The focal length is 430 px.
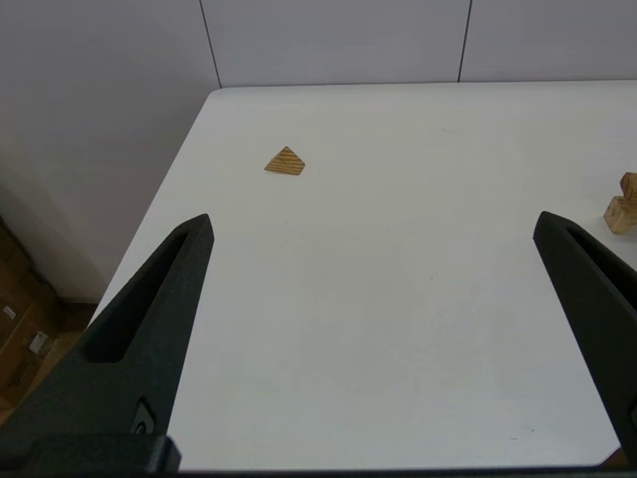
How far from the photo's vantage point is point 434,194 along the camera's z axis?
0.50 metres

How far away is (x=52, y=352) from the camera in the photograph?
4.213ft

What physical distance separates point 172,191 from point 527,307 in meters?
0.42

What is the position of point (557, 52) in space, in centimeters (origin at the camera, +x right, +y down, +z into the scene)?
(38.3, -30.0, 65.9)

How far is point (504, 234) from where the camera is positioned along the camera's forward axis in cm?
44.4

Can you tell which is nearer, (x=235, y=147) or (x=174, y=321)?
(x=174, y=321)

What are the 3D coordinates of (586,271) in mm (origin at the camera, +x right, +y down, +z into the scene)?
(62, 8, 94)

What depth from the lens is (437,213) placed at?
0.47m

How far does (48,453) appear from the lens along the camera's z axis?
0.188 feet

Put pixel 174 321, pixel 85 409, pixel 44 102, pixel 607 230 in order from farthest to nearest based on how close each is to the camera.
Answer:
pixel 44 102
pixel 607 230
pixel 174 321
pixel 85 409

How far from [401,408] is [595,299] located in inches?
10.11

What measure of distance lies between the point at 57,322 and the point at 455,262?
4.229 feet

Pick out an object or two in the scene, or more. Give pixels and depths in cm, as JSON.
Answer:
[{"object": "triangular building block", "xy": [286, 161], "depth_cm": 56.6}, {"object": "notched arch", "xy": [624, 216], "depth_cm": 41.0}, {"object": "white table", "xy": [382, 299], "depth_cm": 39.4}]

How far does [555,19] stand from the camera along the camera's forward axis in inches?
24.69

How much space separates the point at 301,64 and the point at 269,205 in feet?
1.06

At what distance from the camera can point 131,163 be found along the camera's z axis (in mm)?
879

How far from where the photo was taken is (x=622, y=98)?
0.64 meters

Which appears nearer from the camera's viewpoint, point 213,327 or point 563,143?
point 213,327
